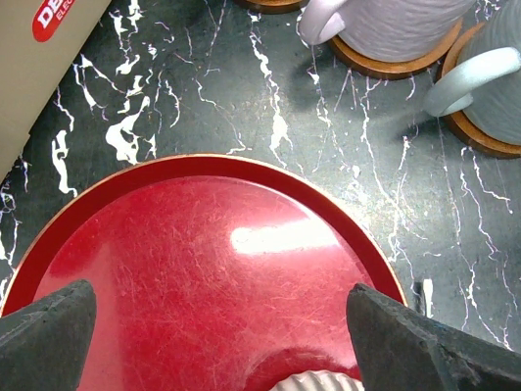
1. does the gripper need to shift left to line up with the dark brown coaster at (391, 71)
No
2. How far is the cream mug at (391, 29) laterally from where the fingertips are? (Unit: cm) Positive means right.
11.5
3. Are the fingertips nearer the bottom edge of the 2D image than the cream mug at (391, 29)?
Yes
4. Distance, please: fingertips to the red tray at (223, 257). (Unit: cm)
17.7
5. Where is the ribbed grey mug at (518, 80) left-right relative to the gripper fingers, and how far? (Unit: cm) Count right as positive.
18.4
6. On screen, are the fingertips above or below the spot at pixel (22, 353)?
Above
